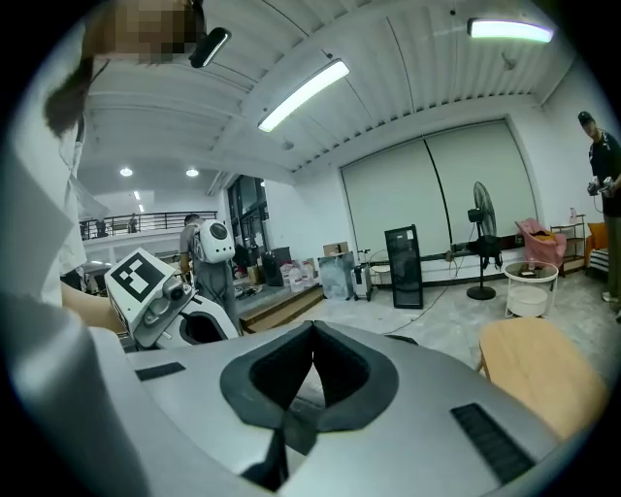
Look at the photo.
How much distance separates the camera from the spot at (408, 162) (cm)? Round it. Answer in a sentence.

The spot at (408, 162) has a depth from the camera of 223 cm.

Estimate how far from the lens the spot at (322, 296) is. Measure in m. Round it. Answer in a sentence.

The camera sees the spot at (322, 296) at a depth of 2.81 m.

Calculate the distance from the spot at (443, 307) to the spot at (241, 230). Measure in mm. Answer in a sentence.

In the real scene, the spot at (443, 307) and the spot at (241, 230) are separated by 7157 mm, point to point.

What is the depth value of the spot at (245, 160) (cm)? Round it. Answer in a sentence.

From the viewpoint of this photo, the spot at (245, 160) is 244 cm away.

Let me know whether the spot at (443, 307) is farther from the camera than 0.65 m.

yes

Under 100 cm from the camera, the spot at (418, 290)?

no

